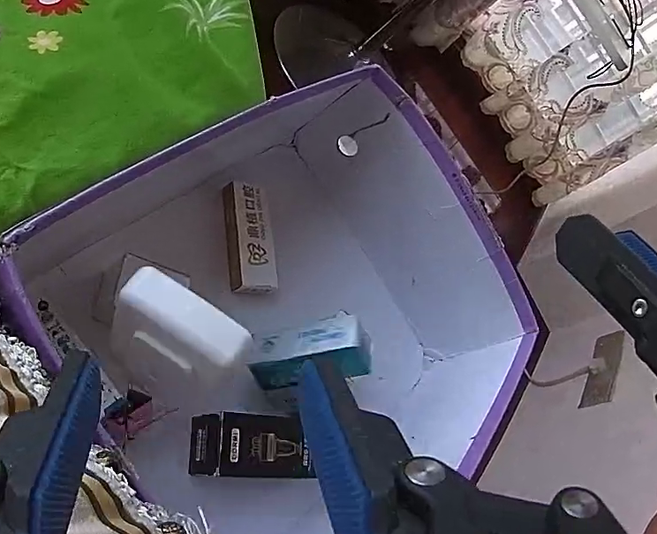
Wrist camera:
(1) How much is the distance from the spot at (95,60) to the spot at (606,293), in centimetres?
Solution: 24.2 centimetres
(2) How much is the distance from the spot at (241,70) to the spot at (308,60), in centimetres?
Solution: 107.5 centimetres
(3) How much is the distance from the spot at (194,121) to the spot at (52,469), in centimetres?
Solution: 21.8 centimetres
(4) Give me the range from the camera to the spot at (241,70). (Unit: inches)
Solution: 11.7 inches
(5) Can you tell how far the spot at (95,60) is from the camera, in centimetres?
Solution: 23.6 centimetres
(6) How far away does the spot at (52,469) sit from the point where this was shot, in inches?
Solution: 3.0 inches
